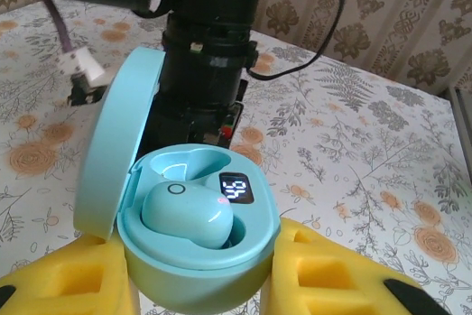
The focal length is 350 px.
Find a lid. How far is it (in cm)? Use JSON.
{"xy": [117, 131], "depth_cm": 6.3}
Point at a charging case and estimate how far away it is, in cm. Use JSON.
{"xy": [189, 278], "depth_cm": 6.9}
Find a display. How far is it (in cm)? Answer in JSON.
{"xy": [236, 186], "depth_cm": 9.6}
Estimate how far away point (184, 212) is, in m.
0.075
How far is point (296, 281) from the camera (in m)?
0.063
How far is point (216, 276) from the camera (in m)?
0.069
